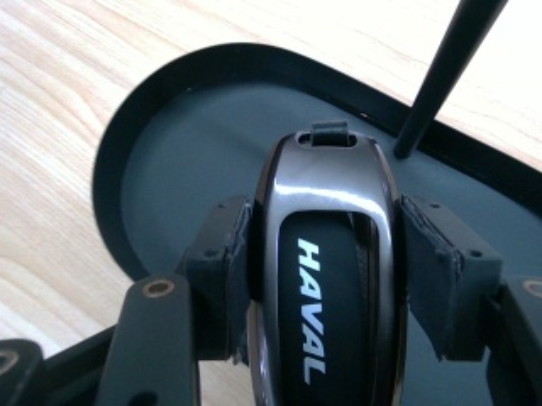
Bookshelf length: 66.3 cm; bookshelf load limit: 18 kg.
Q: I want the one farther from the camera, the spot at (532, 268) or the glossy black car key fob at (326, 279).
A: The spot at (532, 268) is the farther one.
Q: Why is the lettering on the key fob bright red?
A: The lettering on the fob isn't red; it is white.
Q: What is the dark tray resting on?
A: The tray is resting on a light wood-grain surface.
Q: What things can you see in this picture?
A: A key fob, a dark tray with a thin post, black gripper fingers and a light wood-grain surface.
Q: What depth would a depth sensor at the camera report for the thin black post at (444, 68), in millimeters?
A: Somewhere near 128 millimetres.
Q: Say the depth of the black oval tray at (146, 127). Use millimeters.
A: 244 millimetres or so.
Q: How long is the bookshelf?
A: 66.3 cm
